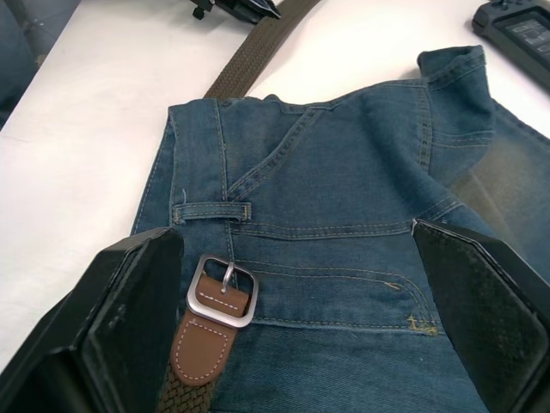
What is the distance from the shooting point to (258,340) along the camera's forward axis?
0.643 ft

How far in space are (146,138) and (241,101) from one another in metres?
0.084

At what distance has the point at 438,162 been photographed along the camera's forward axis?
276 mm

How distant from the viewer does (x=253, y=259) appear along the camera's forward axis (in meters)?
0.222

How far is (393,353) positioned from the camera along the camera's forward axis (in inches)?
8.01

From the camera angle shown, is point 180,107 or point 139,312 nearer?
point 139,312

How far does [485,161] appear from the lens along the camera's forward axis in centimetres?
31.7

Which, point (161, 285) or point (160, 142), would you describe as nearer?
point (161, 285)

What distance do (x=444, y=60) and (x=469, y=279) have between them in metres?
0.297

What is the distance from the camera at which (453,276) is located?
80 millimetres

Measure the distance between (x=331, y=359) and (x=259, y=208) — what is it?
0.108 metres

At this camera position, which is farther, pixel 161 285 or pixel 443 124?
pixel 443 124

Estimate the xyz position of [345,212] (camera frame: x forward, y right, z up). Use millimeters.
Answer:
(257, 54, -7)

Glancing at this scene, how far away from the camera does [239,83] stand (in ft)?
1.024

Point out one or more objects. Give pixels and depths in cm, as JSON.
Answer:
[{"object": "buckle", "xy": [221, 292], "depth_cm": 19.4}]

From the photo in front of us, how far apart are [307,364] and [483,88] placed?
26.3cm

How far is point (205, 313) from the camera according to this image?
0.597ft

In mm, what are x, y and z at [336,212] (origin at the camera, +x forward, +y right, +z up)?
(256, 47, -7)
